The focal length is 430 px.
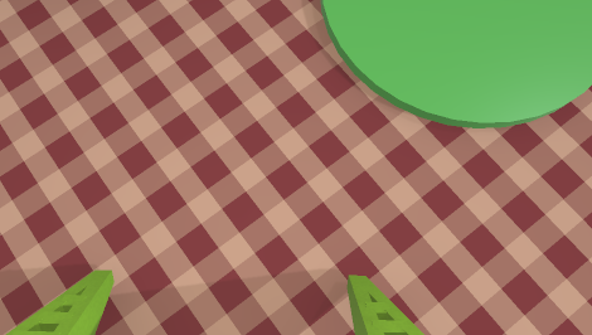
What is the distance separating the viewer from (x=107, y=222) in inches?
4.59

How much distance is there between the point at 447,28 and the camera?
5.51 inches

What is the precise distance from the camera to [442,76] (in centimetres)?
13.5

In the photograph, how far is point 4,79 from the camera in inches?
5.04

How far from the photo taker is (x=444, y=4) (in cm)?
14.3

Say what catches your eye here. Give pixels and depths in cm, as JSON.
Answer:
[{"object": "coaster", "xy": [471, 4], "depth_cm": 14.3}]

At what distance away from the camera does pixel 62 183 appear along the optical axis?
0.119 meters
